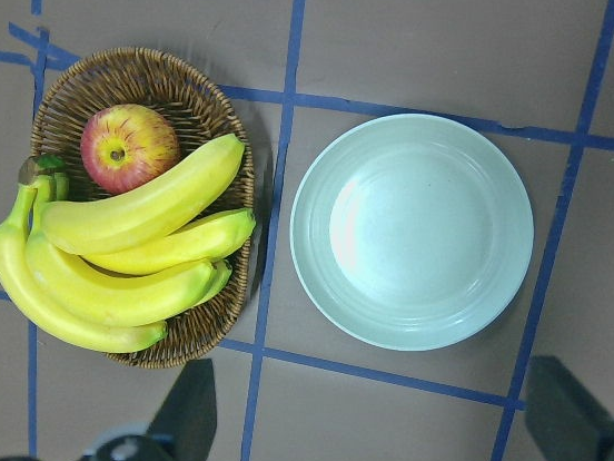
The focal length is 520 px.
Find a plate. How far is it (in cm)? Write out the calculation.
Pixel: (411, 227)
Opposite edges: (290, 232), (533, 232)
Size in the image = 533 − 290 = 243 px
Actual size ≈ 19.6 cm
Distance = focal length × actual size / size in the image = 520 × 19.6 / 243 = 41.9 cm
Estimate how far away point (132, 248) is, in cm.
41.5
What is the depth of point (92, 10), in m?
0.454
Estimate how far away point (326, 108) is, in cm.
43.8
